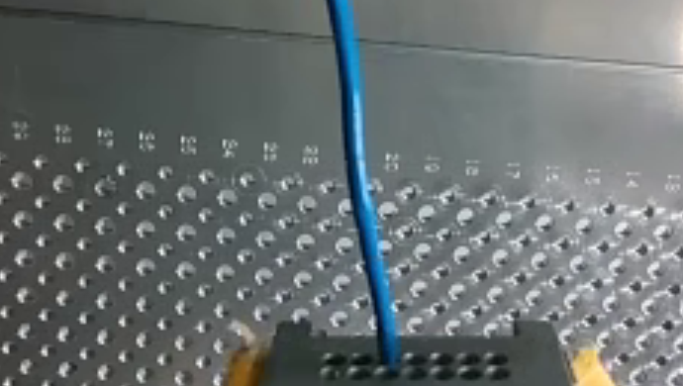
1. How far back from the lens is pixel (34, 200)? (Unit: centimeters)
Maybe 45.7 centimeters.
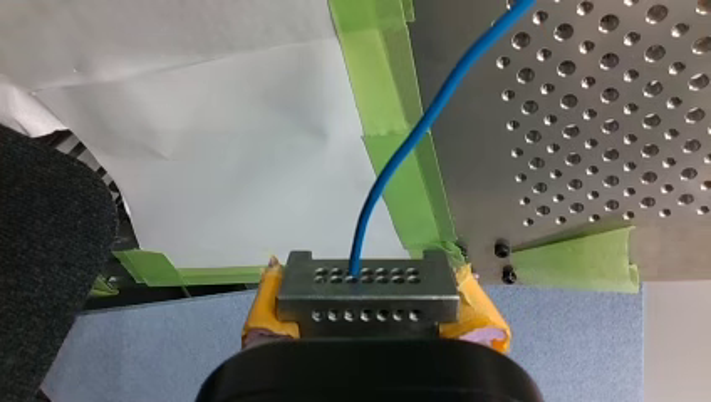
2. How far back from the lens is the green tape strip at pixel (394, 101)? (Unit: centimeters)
Maybe 30.1 centimeters.
